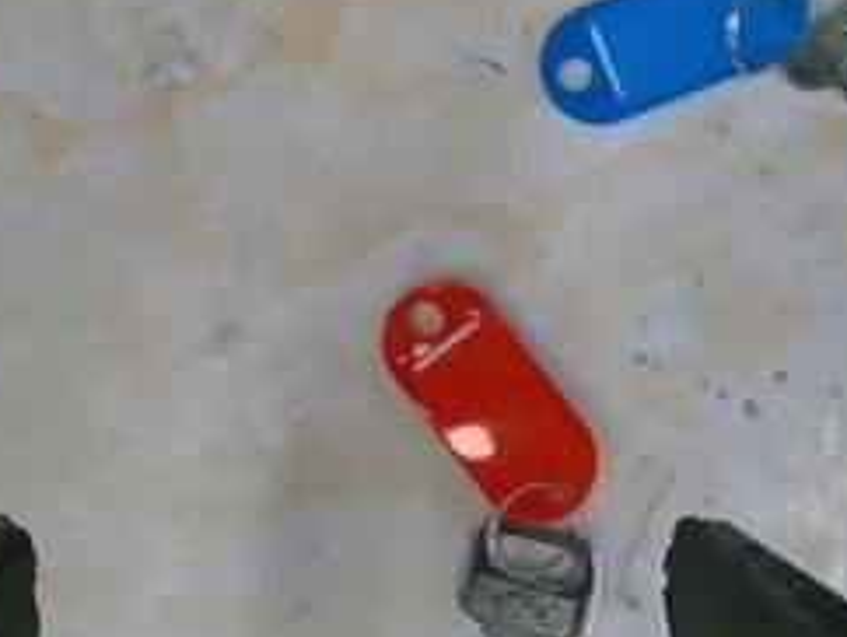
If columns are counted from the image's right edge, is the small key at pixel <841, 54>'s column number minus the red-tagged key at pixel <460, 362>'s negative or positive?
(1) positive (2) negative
2
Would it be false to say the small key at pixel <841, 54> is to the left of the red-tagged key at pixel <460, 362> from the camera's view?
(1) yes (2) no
1
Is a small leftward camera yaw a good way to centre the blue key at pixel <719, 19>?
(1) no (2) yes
1
